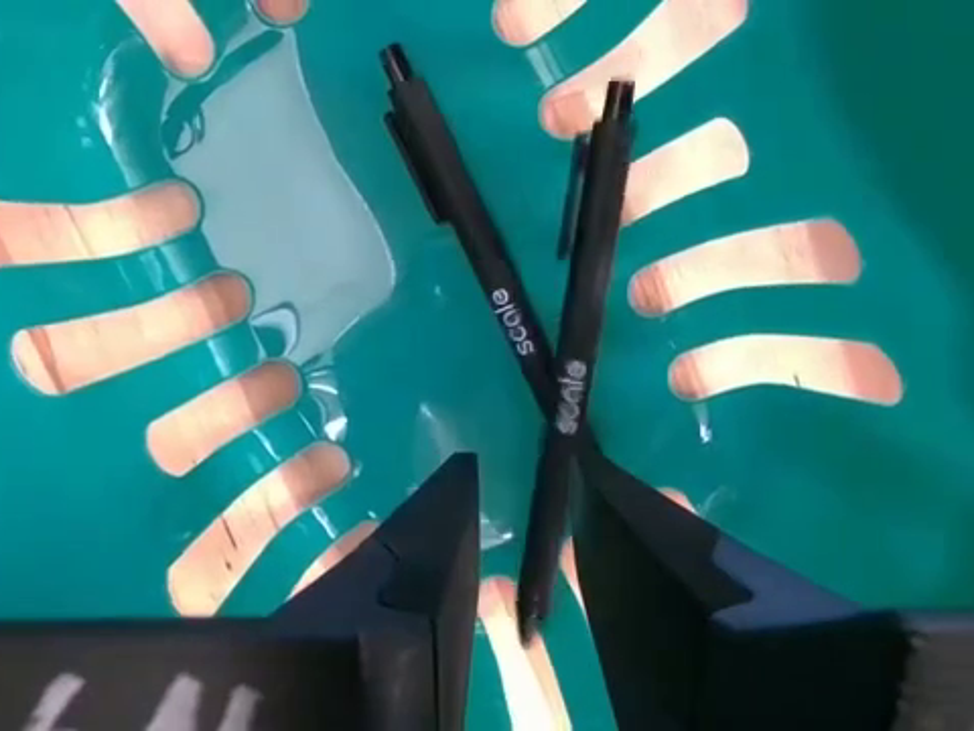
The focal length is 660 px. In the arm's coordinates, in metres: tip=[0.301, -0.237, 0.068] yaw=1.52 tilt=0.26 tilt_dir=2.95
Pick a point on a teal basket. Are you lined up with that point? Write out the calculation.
Teal basket: at (112, 437)
Going straight down, the gripper lands at: (496, 403)
Gap right in the picture ≈ -0.082 m
Gap up in the picture ≈ 0.001 m
Picture right, in the arm's axes = (cos(yaw), sin(yaw)) = (cos(1.52), sin(1.52)) = (0.051, 0.999)
Picture up, in the arm's axes = (-sin(yaw), cos(yaw)) = (-0.999, 0.051)
Move = gap right × picture right + gap up × picture up = -0.082 × (0.051, 0.999) + 0.001 × (-0.999, 0.051) = (-0.005, -0.082) m
Goal = tip + move = (0.301, -0.237) + (-0.005, -0.082) = (0.296, -0.319) m
Length of the move = √((-0.005)² + (-0.082)²) = 0.082 m
Lined up (within 0.02 m)? 0.082 ≥ 0.02, so no
